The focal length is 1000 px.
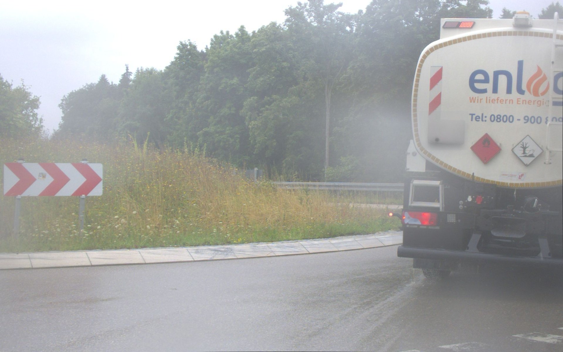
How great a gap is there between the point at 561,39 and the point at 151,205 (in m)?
7.25

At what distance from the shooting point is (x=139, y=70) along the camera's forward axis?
50.9ft

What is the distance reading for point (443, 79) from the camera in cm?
1106

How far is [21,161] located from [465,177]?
7.43m

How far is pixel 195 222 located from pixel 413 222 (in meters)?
5.51

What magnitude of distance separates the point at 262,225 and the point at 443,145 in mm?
7245

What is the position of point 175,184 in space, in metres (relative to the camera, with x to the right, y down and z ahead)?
(-1.63, 0.19, 15.70)

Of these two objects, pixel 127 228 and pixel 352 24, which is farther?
pixel 127 228

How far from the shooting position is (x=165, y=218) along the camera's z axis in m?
15.6

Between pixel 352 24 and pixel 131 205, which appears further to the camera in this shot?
pixel 131 205

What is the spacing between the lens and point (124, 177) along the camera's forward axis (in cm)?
1556

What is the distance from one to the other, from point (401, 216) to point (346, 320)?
4.17ft

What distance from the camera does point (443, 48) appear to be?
11.0 m

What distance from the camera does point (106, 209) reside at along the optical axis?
15.8 m

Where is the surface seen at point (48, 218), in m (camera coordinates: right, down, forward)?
(-3.57, 0.71, 15.51)

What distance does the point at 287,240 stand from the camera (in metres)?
16.5

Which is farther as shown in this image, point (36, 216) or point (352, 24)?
point (36, 216)

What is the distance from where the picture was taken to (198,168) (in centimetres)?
1567

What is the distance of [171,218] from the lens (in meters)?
15.6

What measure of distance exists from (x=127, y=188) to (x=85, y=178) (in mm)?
664

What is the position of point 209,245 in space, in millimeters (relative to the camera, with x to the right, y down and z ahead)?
(-1088, 1122, 15555)
